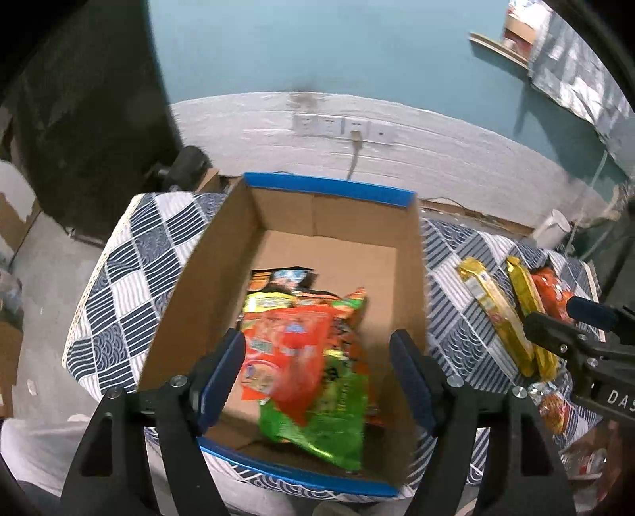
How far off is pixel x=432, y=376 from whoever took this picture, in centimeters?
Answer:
Around 7.5 cm.
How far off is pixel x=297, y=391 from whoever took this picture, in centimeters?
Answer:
Close to 17.8 cm.
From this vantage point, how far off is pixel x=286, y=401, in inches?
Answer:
I'd say 6.8 in.
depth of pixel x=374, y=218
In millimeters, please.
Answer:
The camera is 313 mm from pixel x=374, y=218.
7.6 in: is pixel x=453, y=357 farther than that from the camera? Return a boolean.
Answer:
true
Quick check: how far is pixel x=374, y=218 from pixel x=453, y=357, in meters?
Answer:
Looks like 0.213 m.
